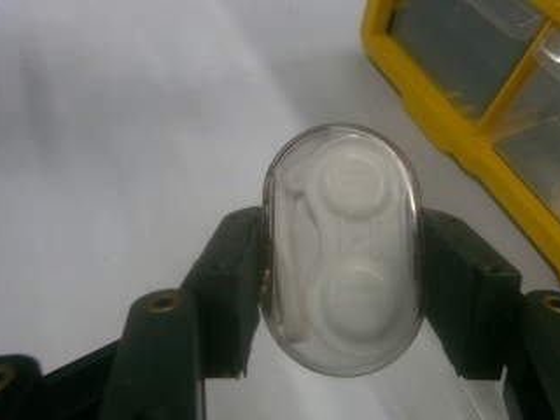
- pixel x=529, y=259 vs pixel x=266, y=294 nearer: Pixel x=266, y=294.
- sensor-to-pixel x=93, y=335 distance: 0.194 m.
- pixel x=139, y=88 vs pixel x=335, y=259 closest: Pixel x=335, y=259.
- front-most of pixel x=496, y=41, pixel x=373, y=140: Pixel x=373, y=140.
- line length pixel x=335, y=259 to pixel x=373, y=140: 0.029 m.
